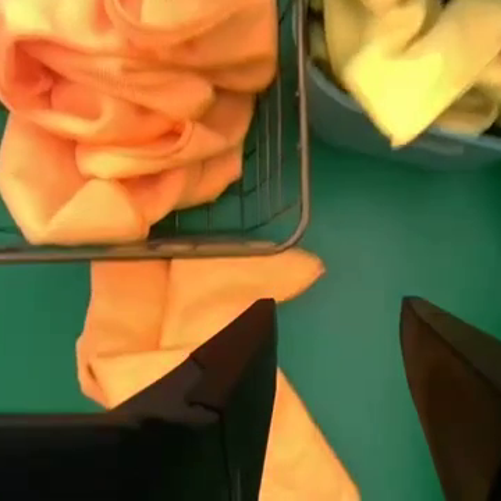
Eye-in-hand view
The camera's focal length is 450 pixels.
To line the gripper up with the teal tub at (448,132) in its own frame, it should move 8 cm to the right and 3 cm up.
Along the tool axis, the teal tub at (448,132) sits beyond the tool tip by 18 cm.
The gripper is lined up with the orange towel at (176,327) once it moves 9 cm to the left and 11 cm down.
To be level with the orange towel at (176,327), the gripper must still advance 18 cm.
